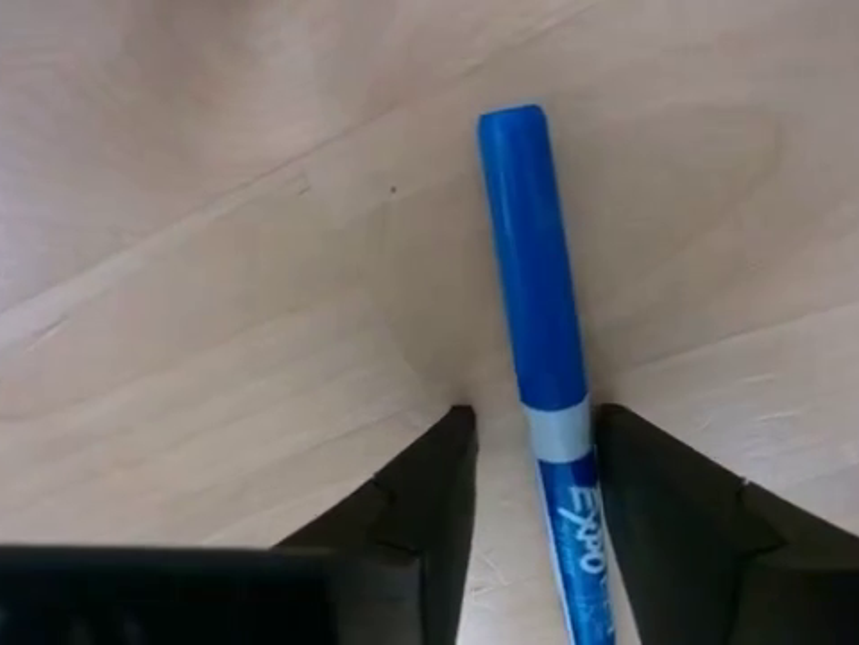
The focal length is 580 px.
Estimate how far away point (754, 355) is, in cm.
10.1
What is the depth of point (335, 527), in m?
0.061
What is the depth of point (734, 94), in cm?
8.6
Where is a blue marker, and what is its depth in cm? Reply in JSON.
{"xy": [514, 128], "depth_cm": 8.2}
